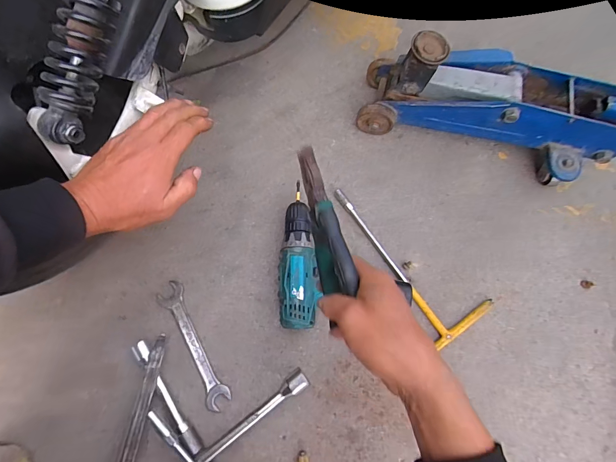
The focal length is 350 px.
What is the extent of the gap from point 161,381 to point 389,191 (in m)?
0.45

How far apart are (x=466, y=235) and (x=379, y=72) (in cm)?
31.2

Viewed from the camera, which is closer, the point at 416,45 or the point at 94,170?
the point at 94,170

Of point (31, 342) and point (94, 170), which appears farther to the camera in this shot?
point (31, 342)

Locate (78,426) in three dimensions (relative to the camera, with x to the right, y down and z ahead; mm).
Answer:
(-317, 268, 493)

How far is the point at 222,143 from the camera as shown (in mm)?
598

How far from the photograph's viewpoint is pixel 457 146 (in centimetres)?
59.9

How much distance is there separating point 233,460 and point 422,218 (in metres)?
0.45

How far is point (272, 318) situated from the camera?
1.747ft

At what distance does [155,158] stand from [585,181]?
0.65 meters

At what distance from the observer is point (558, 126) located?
0.50 meters

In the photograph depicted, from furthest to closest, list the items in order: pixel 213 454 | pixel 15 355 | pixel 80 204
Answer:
pixel 15 355 → pixel 213 454 → pixel 80 204

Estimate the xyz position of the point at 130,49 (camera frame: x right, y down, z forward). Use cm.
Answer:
(-18.2, -18.6, 34.7)

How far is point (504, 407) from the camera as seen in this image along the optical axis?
0.51 meters

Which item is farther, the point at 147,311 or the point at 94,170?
the point at 147,311

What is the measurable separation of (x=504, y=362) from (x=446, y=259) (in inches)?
6.44

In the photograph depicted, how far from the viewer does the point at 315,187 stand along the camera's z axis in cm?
33.4

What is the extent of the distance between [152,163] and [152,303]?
0.28m

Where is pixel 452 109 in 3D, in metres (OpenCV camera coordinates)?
(0.215, -0.182, 0.514)

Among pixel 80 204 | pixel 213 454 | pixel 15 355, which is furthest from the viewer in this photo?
pixel 15 355

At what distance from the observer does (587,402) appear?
1.650 feet

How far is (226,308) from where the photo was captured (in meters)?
0.54

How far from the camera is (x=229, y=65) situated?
2.076 ft
